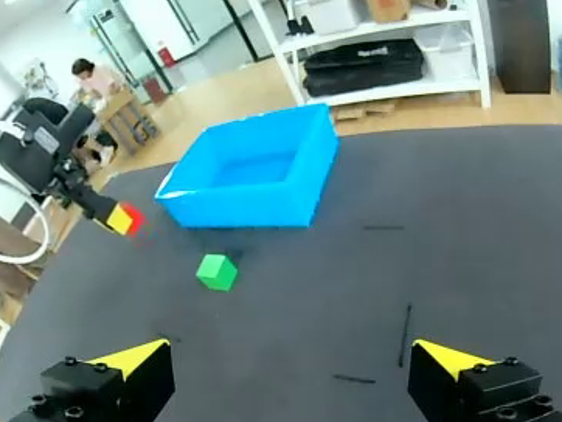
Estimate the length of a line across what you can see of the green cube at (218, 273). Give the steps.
Real size ≈ 4.6 cm
Endpoints: (203, 258), (231, 286)
Size in pixels = √((231 - 203)² + (286 - 258)²) = 40 px
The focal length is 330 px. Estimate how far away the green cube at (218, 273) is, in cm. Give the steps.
Depth = focal length × real size / size in pixels = 330 × 4.6 / 40 = 37.9 cm
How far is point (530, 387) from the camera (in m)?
0.06
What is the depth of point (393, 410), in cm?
22.3
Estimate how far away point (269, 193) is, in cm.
35.3
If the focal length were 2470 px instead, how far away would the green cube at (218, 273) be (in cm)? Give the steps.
Depth = focal length × real size / size in pixels = 2470 × 4.6 / 40 = 284.1 cm
